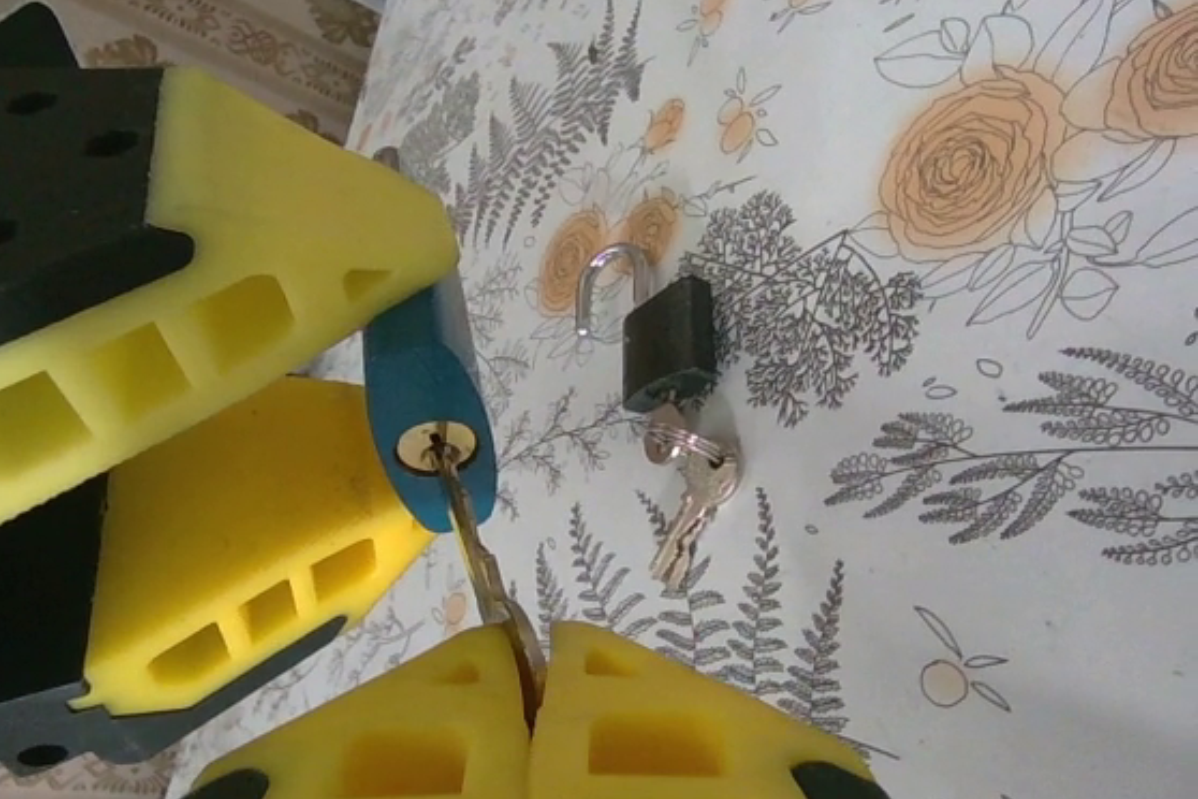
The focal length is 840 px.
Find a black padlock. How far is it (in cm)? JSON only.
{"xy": [670, 329], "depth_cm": 22.2}
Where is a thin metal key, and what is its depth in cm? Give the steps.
Location: (713, 480)
Edges: (675, 587), (714, 462)
Size in the image = sqrt((714 - 675)^2 + (587 - 462)^2) = 131 px
True size ≈ 3.3 cm
Distance = focal length * true size / size in the image = 840 * 3.3 / 131 = 21.2 cm
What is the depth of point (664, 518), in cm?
22.1
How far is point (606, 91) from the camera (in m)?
0.32
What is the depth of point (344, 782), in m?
0.07
